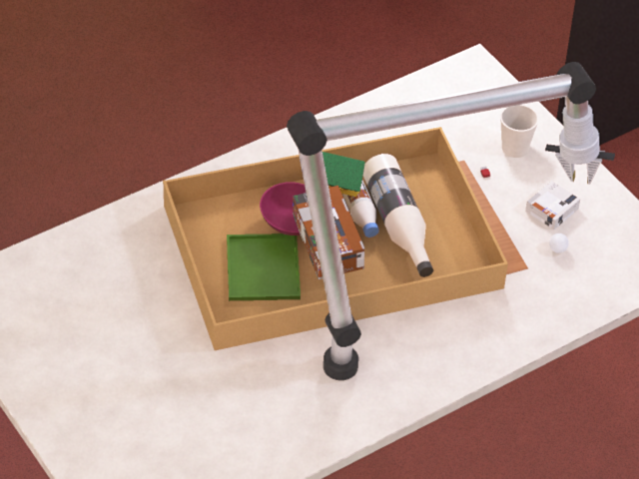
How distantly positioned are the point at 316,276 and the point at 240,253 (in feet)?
0.534

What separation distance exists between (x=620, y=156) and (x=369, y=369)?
1.835 m

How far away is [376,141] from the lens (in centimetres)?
440.2

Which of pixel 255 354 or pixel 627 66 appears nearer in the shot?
pixel 255 354

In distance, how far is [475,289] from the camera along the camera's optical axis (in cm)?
421.2

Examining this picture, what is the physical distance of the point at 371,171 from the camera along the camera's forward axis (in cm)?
435.4

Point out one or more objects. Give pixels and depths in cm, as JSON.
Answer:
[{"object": "box", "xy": [552, 205], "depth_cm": 435.5}, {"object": "bottle", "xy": [397, 209], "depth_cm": 427.1}]

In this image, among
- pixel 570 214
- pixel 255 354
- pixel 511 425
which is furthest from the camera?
pixel 511 425

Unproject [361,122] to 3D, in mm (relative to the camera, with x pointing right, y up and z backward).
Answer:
(72, 199, -3586)

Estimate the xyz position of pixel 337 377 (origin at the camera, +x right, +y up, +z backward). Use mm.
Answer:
(35, -265, -4055)

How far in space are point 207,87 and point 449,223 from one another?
5.388 feet

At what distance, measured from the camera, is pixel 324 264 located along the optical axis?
382.0 centimetres

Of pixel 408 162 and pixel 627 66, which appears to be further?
pixel 627 66

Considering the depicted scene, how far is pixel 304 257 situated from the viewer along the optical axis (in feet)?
14.016

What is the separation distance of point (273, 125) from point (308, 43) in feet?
1.131

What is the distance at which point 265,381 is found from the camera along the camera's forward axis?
13.315ft

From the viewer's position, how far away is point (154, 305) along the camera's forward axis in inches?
164.49

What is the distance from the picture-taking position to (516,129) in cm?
450.5
